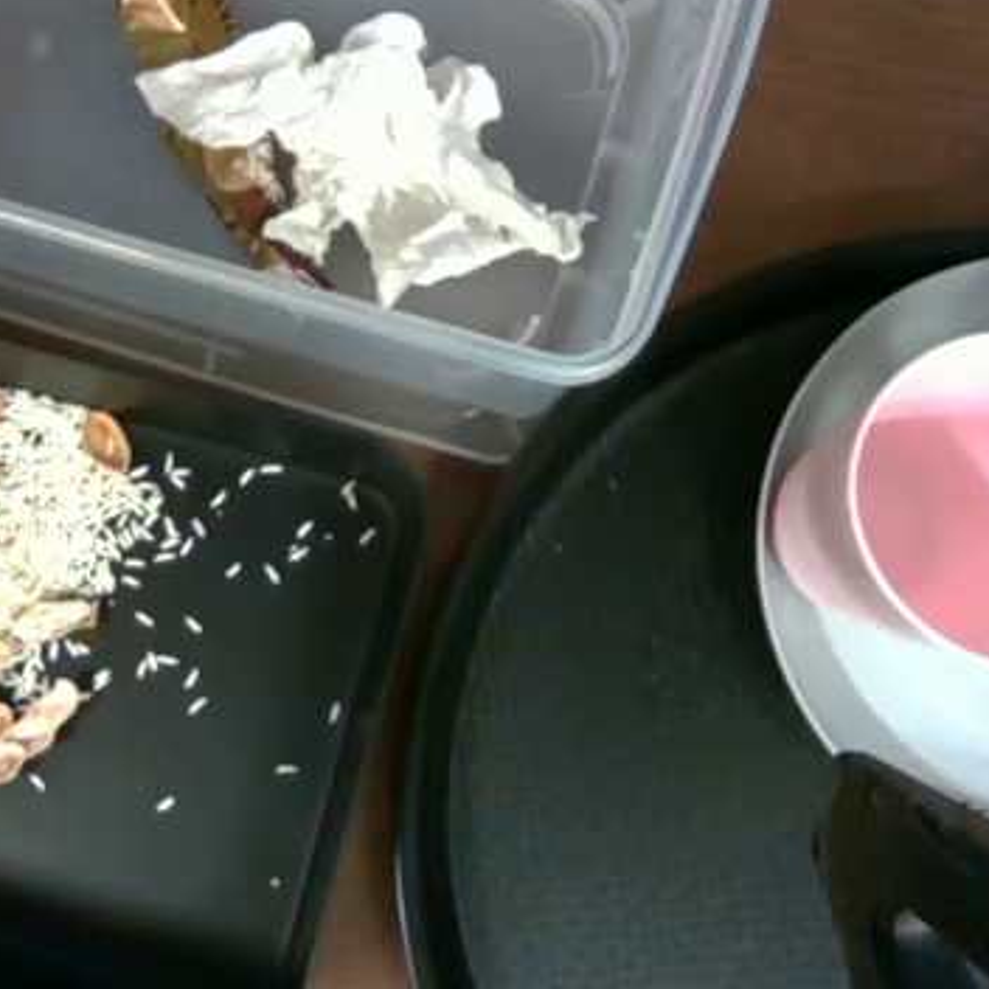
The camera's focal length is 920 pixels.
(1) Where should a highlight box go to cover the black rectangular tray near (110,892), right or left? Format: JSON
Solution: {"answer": "left"}
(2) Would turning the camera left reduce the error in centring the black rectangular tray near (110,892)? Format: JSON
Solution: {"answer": "yes"}
